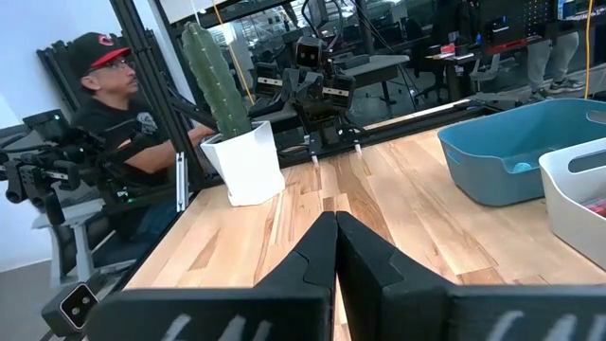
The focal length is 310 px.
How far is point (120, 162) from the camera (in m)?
0.803
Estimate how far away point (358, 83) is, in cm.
108.6
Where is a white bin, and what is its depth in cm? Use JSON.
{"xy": [588, 231], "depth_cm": 27.2}
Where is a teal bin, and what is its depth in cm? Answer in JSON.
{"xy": [495, 145], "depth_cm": 48.1}
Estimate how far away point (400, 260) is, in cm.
6.8
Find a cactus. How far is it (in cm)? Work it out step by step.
Location: (209, 66)
Opposite edges: (199, 85), (229, 72)
Apparent span = √((229 - 199)² + (85 - 72)²) = 33 px
Physical span ≈ 6.3 cm
Depth = focal length × physical span / apparent span = 310 × 6.3 / 33 = 59.2 cm
